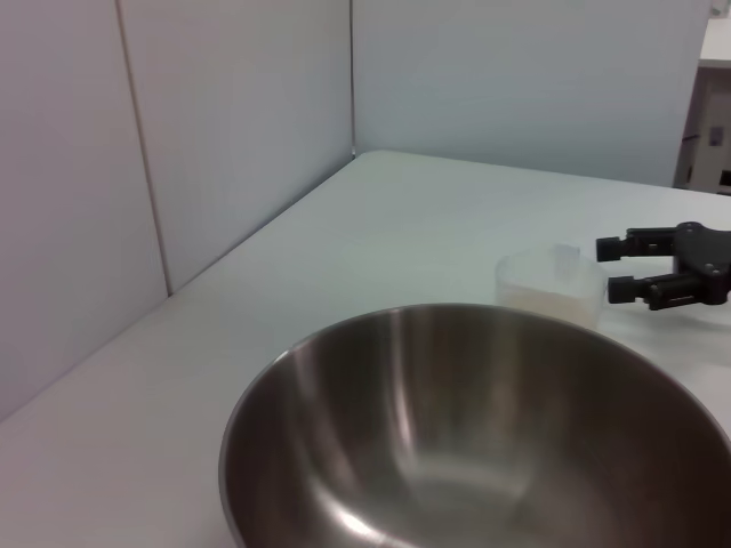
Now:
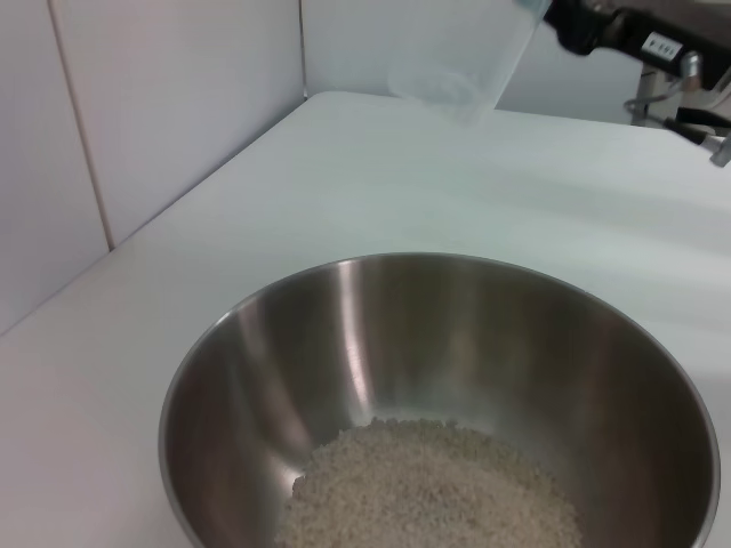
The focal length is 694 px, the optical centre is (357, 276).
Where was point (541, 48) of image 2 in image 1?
[584, 116]
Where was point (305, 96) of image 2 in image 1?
[353, 154]
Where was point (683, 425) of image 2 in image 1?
[719, 477]
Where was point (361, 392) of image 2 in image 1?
[406, 436]
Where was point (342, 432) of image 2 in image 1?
[387, 473]
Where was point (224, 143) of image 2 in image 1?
[278, 196]
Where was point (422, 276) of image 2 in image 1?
[466, 327]
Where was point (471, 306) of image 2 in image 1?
[513, 357]
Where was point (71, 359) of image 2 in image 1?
[132, 392]
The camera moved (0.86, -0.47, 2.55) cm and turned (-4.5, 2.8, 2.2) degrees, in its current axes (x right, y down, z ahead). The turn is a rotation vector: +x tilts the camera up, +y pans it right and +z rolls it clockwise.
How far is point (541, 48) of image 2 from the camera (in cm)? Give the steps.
Same point in image 1: (584, 116)
Lens distortion: small
With the camera's turn undone = (584, 116) rotated by (4.5, -2.8, -2.2) degrees = (544, 52)
Parallax in y = 52 − 48 = 4 px, too small to triangulate
Depth by eye ≈ 78.1 cm
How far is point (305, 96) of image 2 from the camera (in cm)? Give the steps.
Same point in image 1: (353, 154)
Lens distortion: small
With the camera's turn undone = (353, 154) rotated by (4.5, -2.8, -2.2) degrees = (313, 98)
Parallax in x = 313 − 305 = 8 px, too small to triangulate
Depth by eye ≈ 85.9 cm
